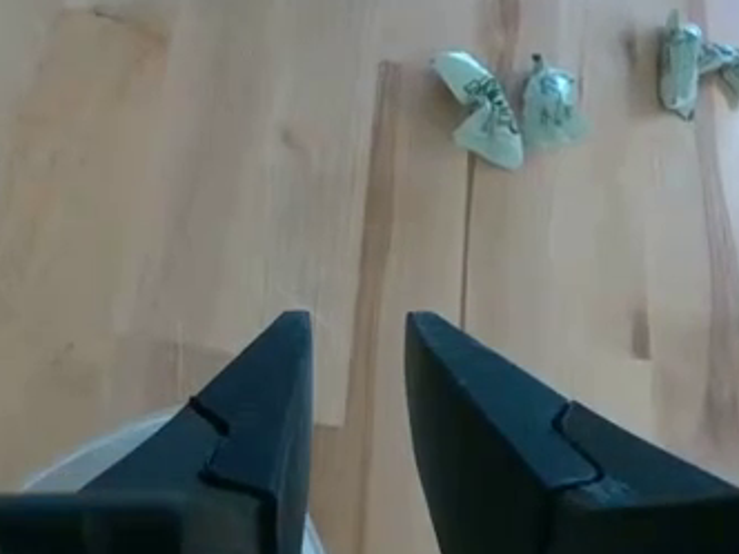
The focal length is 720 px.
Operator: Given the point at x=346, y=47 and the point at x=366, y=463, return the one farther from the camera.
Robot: the point at x=346, y=47
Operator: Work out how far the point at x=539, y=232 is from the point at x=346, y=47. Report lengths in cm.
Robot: 11.4 centimeters
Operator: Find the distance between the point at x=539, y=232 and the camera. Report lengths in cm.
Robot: 31.5 centimeters
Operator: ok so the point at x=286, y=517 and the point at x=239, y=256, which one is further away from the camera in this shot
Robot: the point at x=239, y=256
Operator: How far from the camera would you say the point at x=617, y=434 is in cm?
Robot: 7.4 centimeters
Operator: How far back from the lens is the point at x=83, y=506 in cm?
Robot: 3.5 centimeters
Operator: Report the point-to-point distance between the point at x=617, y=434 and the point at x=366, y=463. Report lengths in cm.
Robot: 19.9 centimeters
